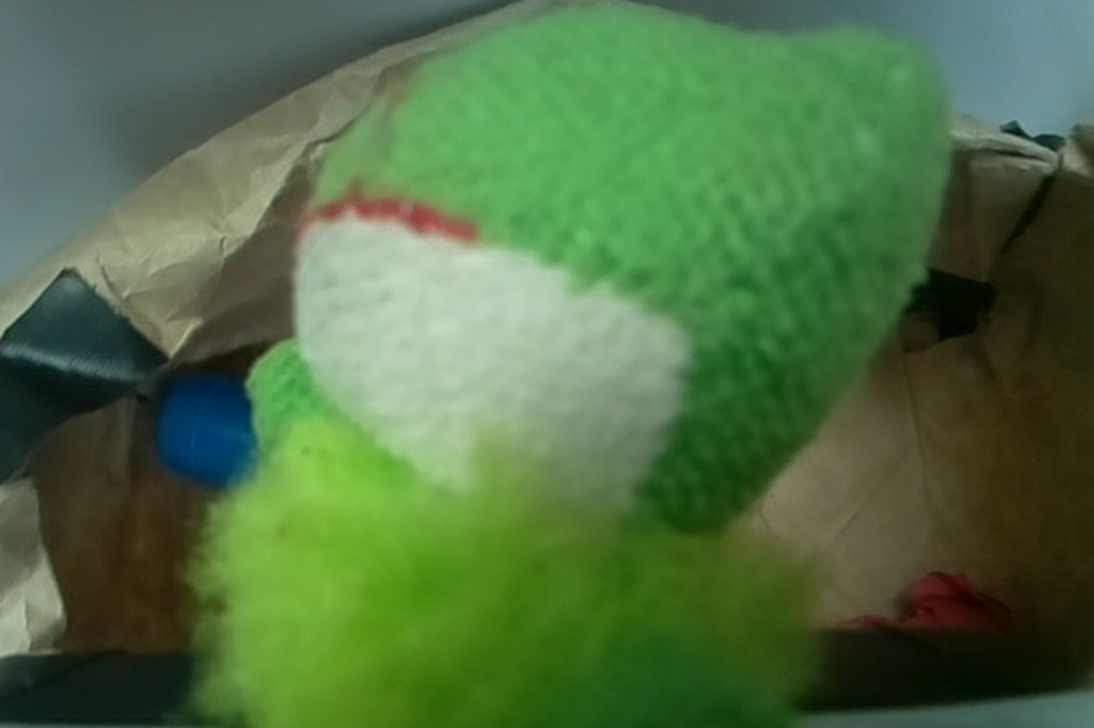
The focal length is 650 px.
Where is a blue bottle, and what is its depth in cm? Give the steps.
Position in the image: (207, 429)
Edge pixels: (204, 372), (204, 485)
Span in the image = 485 − 372 = 113 px
Physical span ≈ 3.4 cm
Depth = focal length × physical span ÷ span in the image = 650 × 3.4 ÷ 113 = 19.6 cm
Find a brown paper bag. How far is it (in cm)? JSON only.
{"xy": [124, 276], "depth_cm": 11.0}
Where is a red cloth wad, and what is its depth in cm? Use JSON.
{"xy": [941, 603], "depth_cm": 16.1}
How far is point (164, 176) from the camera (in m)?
0.12
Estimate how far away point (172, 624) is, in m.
0.21
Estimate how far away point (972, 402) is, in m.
0.18
